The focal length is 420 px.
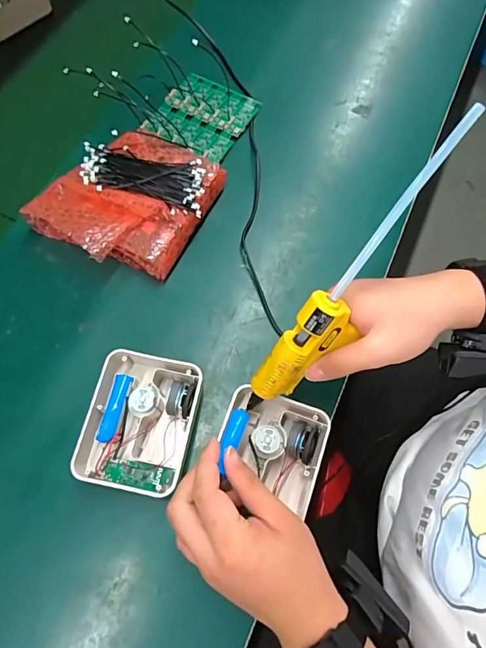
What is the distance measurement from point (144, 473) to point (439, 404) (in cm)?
36.1

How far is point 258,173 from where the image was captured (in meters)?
0.572

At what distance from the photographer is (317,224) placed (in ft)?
1.797

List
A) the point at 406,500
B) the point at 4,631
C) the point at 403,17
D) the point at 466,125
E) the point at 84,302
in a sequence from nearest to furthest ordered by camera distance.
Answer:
the point at 466,125
the point at 4,631
the point at 406,500
the point at 84,302
the point at 403,17

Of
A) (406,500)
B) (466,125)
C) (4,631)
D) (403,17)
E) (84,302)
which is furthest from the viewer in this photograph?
(403,17)

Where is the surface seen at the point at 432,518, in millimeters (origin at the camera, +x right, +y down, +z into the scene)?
(173, 177, 385)

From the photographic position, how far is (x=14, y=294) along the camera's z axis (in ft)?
1.600

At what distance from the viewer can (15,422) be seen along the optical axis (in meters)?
0.441

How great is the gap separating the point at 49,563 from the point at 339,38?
800mm

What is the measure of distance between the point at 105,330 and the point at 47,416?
11.0 cm

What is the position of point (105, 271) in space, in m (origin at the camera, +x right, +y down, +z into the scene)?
(-0.166, -0.063, 0.508)

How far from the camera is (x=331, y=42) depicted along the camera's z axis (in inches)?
26.07

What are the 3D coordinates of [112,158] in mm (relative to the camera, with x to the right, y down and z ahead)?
(-156, -199, 508)

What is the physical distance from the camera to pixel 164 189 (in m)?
0.491

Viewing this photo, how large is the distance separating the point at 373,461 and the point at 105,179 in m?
0.489

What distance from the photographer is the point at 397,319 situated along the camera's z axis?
0.352 m

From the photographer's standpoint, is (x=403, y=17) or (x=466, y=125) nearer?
(x=466, y=125)

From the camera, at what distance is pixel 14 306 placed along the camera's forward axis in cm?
48.3

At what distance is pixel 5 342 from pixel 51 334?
0.049 meters

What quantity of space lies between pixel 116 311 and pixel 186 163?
20.1cm

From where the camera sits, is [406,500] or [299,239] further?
[299,239]

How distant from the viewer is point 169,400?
1.400 feet

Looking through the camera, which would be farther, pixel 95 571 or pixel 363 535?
pixel 363 535
